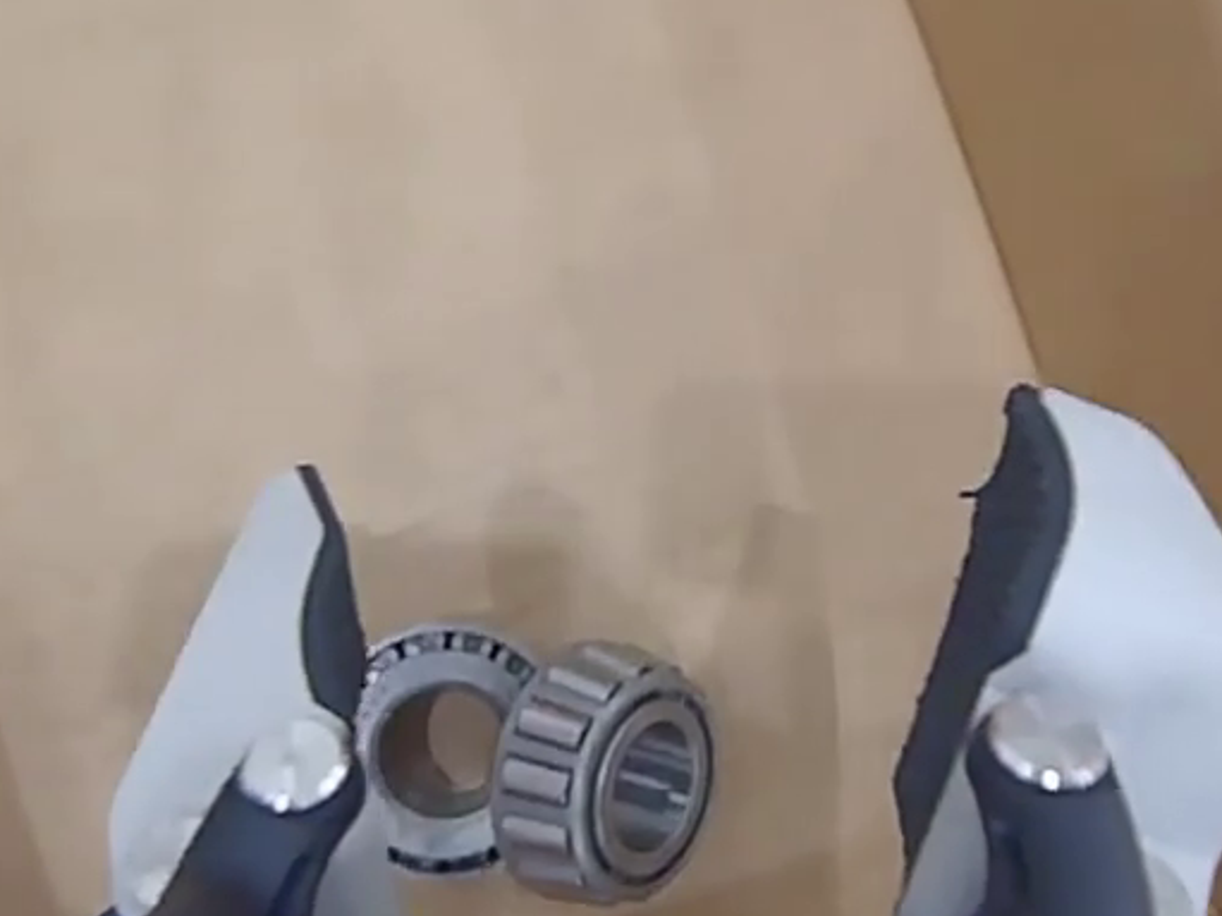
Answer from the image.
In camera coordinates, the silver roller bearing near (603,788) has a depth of 15.6 cm.
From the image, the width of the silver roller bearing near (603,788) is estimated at 3.1 cm.
